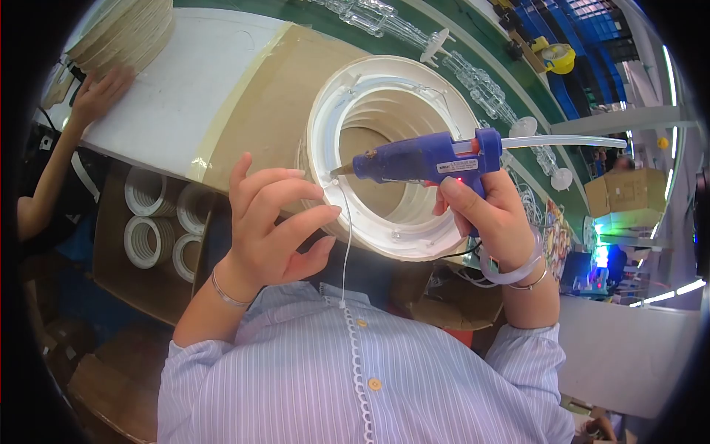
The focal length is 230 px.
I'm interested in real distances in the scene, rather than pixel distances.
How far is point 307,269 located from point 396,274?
1.446 feet

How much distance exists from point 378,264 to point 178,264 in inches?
34.03

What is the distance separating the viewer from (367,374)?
177 mm

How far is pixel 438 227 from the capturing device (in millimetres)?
247

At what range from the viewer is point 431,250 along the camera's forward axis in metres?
0.23

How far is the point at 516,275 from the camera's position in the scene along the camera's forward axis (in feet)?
0.54

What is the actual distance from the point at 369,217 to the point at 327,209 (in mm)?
67

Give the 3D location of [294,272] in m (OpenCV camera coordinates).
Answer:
(-0.057, 0.040, 0.177)

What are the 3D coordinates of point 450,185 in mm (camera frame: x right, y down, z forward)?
(59, -26, 148)

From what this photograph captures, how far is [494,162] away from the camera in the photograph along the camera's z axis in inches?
5.22

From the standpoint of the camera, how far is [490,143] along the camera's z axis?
124 mm

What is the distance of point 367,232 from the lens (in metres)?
0.22

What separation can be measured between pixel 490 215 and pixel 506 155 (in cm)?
42.1

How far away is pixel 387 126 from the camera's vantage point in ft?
1.08

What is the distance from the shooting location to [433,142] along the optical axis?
0.453ft

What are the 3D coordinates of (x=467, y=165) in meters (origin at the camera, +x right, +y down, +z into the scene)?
(0.070, -0.040, 0.141)
